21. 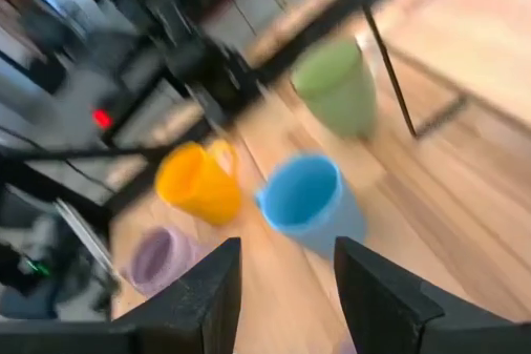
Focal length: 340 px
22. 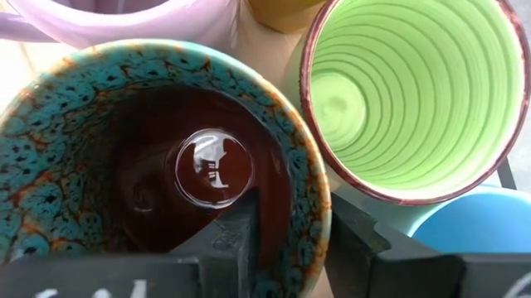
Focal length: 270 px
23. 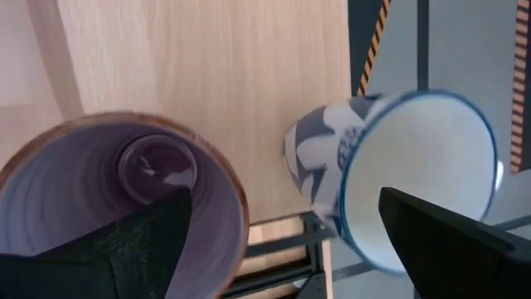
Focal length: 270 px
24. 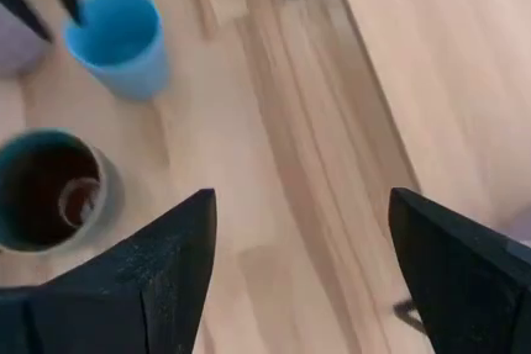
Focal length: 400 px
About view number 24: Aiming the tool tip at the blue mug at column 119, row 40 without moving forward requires 7 inches left and 0 inches up.
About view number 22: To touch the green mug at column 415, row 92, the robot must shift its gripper 3 inches right, 1 inch up and 2 inches forward.
